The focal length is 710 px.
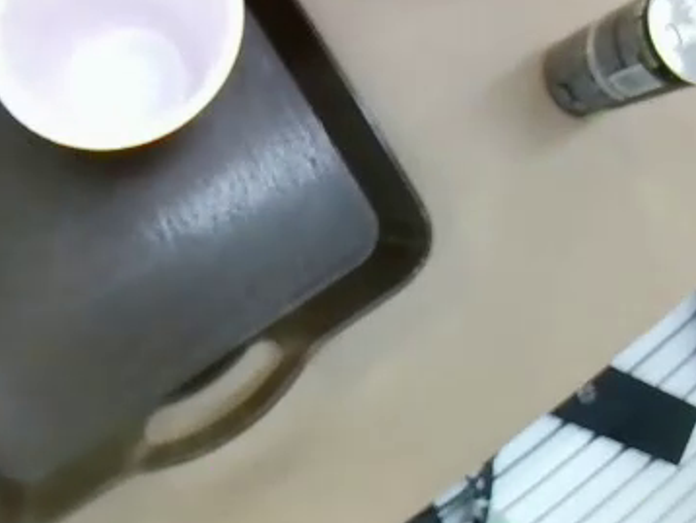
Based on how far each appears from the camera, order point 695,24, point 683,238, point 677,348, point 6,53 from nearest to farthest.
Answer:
point 6,53, point 695,24, point 683,238, point 677,348

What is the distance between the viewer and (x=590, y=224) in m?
0.408

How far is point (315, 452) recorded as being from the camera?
376mm

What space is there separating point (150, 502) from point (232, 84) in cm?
22.7

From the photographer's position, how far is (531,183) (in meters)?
0.399

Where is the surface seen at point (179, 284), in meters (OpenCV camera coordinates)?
(-0.086, 0.011, 0.355)

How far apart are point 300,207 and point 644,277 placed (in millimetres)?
220

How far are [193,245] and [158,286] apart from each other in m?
0.028

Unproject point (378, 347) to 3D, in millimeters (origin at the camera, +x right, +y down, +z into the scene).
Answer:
(16, 46, 382)

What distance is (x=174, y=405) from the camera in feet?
1.161

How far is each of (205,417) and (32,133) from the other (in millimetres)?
172

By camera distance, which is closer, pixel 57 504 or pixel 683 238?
pixel 57 504

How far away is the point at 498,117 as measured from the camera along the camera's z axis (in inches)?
15.51

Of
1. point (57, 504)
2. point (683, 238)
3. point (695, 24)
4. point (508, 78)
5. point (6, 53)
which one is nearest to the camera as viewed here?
point (6, 53)

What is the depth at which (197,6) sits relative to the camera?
0.285m

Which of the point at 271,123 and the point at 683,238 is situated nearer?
the point at 271,123

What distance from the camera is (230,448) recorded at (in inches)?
14.37

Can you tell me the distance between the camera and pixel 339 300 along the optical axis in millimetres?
363

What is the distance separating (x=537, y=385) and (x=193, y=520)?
21.3cm

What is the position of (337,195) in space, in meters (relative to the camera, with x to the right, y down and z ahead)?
(-0.006, -0.035, 0.373)

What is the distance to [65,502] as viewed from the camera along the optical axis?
32.6 cm

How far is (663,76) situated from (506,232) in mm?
132

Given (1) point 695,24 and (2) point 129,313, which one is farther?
(2) point 129,313
